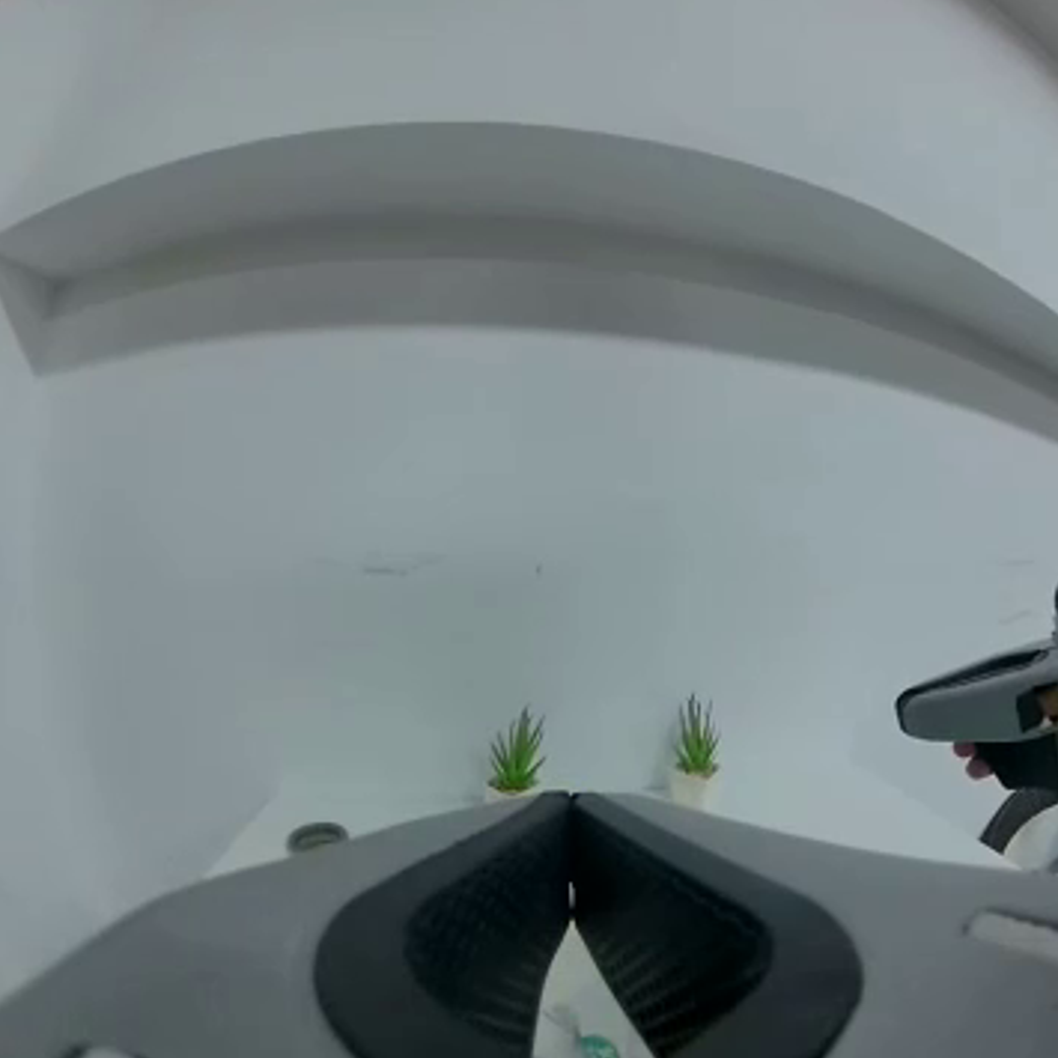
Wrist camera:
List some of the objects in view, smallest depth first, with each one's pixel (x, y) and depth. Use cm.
small green potted plant: [517, 761]; 48.2 cm
small green potted plant: [695, 743]; 52.9 cm

